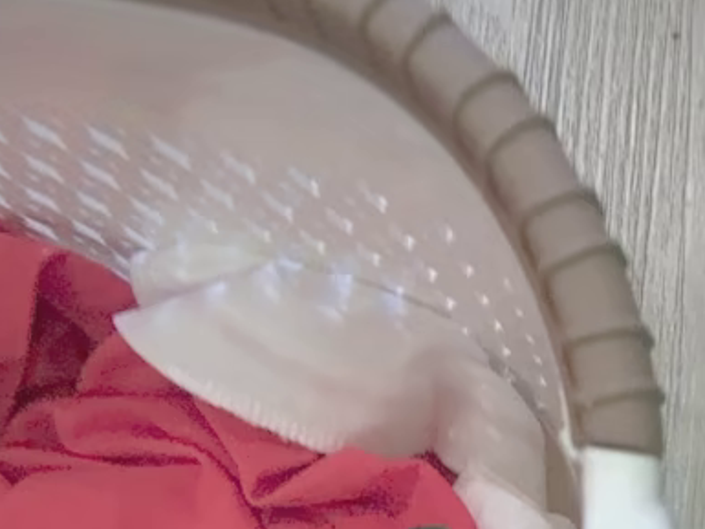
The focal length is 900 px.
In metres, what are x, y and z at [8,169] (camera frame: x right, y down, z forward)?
(-0.062, -0.017, 0.198)

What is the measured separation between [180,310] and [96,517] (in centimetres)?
4.3

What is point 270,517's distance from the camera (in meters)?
0.187

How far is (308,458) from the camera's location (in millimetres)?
187

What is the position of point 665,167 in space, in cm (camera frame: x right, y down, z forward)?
(8.2, -2.8, 23.5)

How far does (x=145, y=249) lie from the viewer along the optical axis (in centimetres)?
20.2

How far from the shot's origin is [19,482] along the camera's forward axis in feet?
0.652

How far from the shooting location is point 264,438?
19.0cm

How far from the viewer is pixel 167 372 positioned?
0.623 feet

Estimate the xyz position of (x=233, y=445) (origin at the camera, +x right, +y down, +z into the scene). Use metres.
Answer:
(-0.023, 0.036, 0.190)

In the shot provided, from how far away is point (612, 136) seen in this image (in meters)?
0.243

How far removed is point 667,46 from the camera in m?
0.243

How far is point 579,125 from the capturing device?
24.7cm
